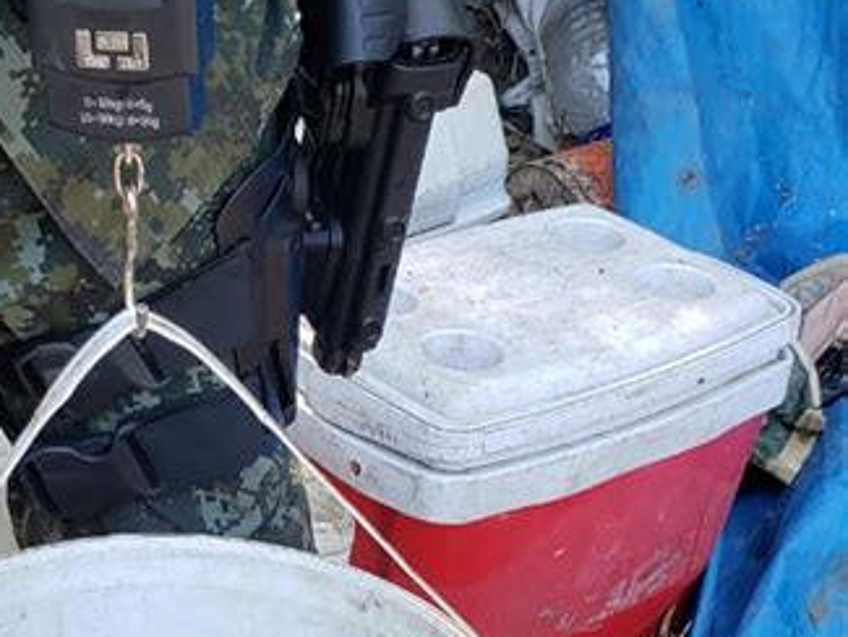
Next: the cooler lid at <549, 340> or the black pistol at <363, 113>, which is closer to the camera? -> The black pistol.
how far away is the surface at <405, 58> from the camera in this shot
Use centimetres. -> Around 125.6 centimetres.
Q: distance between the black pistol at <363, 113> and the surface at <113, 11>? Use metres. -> Around 0.306 metres.
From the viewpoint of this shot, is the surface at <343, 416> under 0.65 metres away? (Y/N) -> N.
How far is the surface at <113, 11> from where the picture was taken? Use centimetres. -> Around 97.1 centimetres.
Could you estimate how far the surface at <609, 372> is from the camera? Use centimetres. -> Around 160.6 centimetres.
